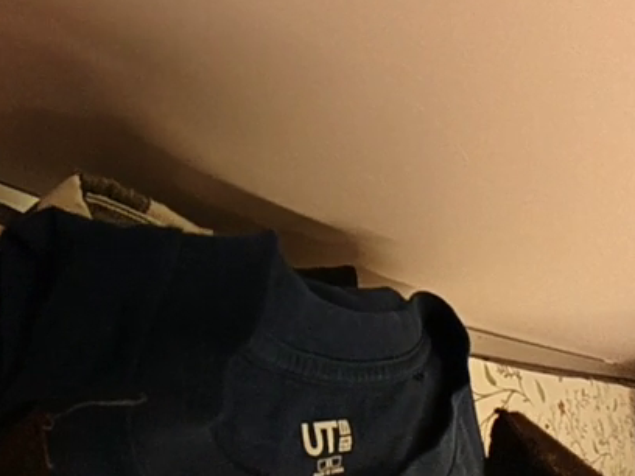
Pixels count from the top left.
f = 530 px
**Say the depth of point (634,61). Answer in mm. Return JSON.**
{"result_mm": 151}

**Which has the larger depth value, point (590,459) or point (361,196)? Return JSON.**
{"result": "point (590,459)"}

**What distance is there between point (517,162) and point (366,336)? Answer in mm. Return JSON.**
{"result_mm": 93}

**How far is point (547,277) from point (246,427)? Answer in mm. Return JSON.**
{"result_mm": 256}

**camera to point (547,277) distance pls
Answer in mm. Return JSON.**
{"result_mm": 336}

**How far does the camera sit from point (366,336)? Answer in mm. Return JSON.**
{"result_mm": 199}

